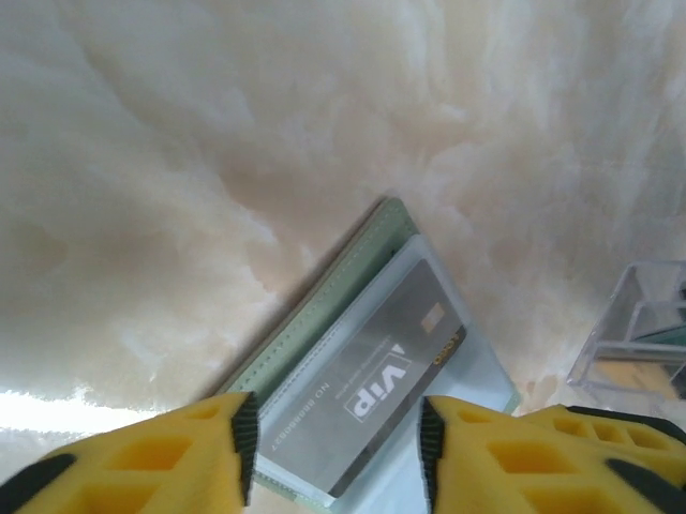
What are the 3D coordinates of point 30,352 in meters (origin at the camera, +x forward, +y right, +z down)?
(0.098, -0.072, 0.022)

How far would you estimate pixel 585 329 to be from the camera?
0.892 feet

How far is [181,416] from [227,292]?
1.95 inches

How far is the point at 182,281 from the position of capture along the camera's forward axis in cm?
11.4

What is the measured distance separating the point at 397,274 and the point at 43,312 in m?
0.11

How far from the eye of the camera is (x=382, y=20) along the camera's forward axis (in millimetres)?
128

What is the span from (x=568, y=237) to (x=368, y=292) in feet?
0.46

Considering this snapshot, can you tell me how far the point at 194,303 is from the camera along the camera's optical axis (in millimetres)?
118

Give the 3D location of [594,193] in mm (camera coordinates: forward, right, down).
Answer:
(232, 143, -37)

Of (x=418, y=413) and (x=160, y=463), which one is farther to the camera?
(x=418, y=413)

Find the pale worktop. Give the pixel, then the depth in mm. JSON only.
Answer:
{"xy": [214, 161], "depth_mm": 111}

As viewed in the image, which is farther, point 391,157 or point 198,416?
point 391,157

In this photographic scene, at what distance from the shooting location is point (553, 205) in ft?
0.69

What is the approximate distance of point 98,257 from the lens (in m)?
0.10

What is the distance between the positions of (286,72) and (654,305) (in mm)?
281

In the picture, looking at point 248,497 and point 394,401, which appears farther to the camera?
point 394,401

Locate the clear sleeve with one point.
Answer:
(482, 369)

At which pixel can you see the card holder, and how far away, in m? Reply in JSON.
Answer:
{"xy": [311, 332], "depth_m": 0.145}

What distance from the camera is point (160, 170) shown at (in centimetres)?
10.4

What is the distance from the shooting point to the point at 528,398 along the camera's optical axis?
25.2 centimetres
